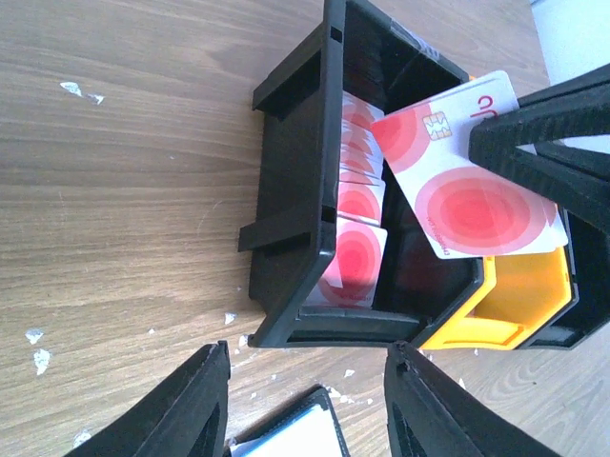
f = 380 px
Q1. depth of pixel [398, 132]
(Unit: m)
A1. 0.158 metres

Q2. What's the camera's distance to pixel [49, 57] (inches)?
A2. 6.8 inches

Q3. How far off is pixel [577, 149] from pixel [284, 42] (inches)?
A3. 7.7 inches

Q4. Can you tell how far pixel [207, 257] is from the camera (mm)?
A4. 202 millimetres

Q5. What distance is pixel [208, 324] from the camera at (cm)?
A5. 19.6 centimetres

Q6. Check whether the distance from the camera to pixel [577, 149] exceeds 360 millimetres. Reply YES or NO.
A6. NO

